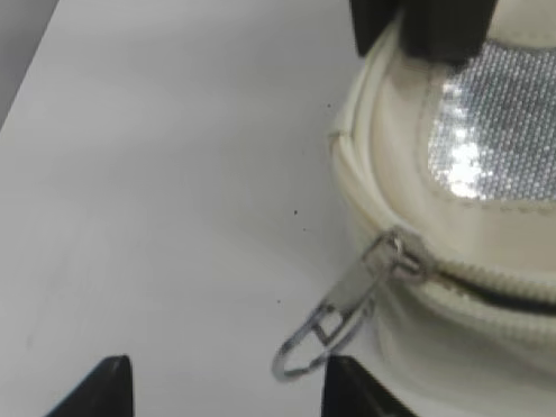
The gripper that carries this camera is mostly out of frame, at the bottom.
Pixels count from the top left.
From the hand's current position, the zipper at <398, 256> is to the right.
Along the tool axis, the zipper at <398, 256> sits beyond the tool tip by 0.5 centimeters.
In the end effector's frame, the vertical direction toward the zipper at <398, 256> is up.
